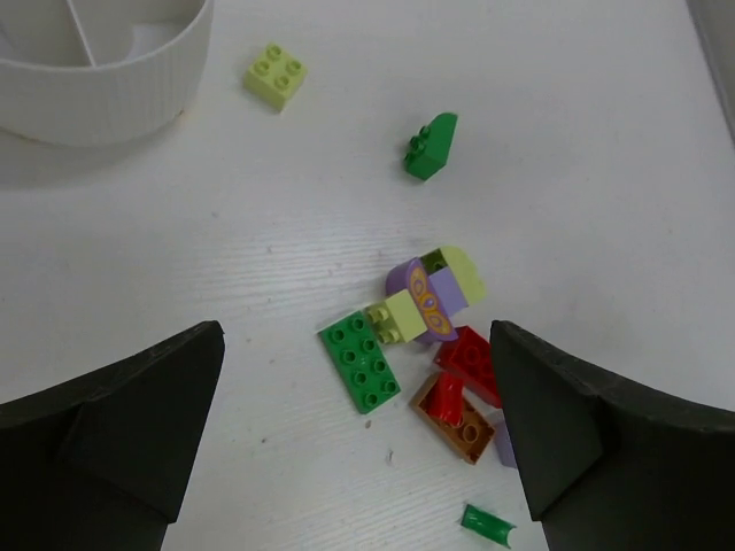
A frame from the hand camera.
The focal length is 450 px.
depth reading for the spot at pixel (657, 123): 511 mm.
depth reading for the spot at pixel (446, 249): 323 mm.
depth reading for the spot at pixel (129, 142): 281 mm.
